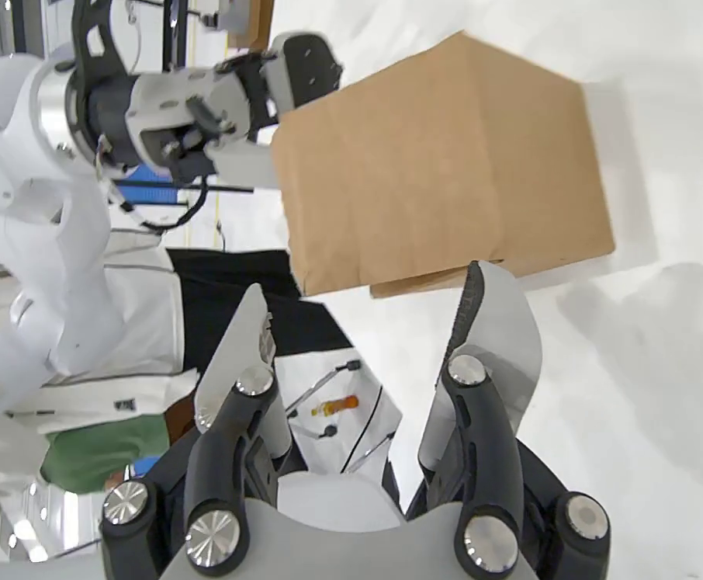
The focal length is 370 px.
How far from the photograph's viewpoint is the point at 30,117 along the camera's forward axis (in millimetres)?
220

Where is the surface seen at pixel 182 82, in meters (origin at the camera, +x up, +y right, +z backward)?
(0.123, -0.103, -0.221)

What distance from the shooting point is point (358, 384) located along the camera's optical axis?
1.560 metres

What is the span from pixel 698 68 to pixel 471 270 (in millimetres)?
119

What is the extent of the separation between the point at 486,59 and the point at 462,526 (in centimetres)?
13.2

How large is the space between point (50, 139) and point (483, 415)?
0.290 meters

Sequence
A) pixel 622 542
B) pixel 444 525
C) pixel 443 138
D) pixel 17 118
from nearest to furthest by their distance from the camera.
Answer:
1. pixel 444 525
2. pixel 443 138
3. pixel 622 542
4. pixel 17 118

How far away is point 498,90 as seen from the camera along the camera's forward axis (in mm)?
121

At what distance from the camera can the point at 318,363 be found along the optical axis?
1.838 meters

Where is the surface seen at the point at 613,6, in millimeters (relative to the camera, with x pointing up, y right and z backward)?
(122, 111, -143)

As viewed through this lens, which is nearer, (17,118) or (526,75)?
(526,75)

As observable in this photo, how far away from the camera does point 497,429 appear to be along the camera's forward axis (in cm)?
7.0

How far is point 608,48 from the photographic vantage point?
14.8cm

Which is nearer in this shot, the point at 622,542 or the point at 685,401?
the point at 685,401

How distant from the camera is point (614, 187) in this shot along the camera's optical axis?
153mm

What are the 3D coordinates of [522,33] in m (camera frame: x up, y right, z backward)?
(0.133, 0.087, -0.182)

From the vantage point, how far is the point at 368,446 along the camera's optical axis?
60.40 inches

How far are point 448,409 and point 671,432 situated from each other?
0.424 feet

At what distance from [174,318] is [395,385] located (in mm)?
606

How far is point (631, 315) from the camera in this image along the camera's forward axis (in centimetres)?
15.2

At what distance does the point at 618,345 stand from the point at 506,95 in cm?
11.9

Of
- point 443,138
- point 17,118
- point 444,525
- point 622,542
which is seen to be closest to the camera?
point 444,525
